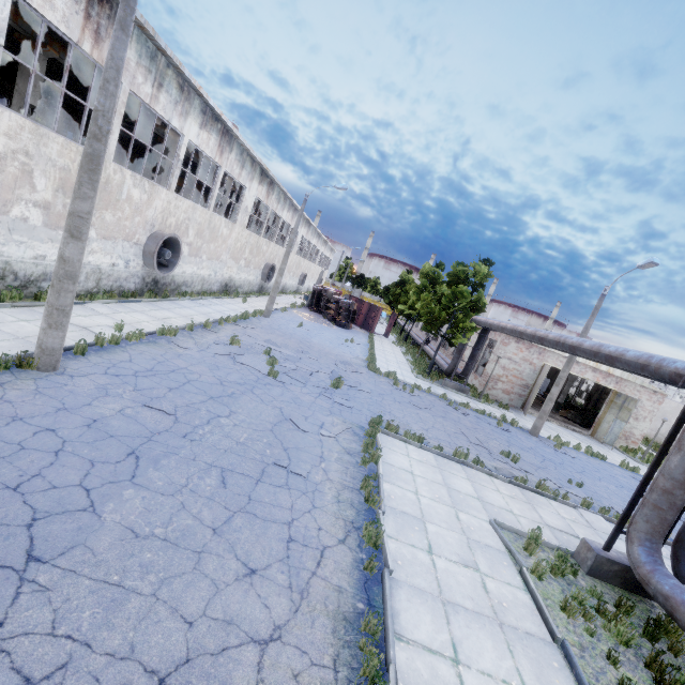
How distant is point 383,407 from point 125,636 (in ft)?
38.0

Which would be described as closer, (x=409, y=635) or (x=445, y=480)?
(x=409, y=635)

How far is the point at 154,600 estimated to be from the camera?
4082mm

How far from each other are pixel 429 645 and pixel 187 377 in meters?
8.68

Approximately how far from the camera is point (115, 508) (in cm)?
508

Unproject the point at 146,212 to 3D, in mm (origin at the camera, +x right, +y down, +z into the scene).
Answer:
(-8888, -5885, 15500)

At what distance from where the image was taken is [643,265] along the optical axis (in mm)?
16094

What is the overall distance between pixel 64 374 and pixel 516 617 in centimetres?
1056

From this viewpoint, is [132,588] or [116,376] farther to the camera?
[116,376]

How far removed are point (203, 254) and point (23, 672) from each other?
21446mm

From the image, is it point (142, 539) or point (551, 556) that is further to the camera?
point (551, 556)

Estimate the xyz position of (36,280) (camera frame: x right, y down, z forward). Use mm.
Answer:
(-10441, -2103, 11703)

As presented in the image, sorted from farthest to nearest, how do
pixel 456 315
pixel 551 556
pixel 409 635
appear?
pixel 456 315
pixel 551 556
pixel 409 635

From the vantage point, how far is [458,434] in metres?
14.8

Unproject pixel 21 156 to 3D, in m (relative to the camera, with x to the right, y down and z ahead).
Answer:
(-9.23, -5.35, 9.86)

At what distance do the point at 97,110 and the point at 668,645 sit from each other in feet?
49.9

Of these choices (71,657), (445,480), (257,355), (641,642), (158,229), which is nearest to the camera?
(71,657)

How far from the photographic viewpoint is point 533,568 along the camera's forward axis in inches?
282

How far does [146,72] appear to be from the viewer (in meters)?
12.8

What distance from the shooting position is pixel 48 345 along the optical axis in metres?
7.69

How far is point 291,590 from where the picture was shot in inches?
191

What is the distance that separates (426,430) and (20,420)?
12.0 meters

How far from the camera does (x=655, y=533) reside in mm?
7098
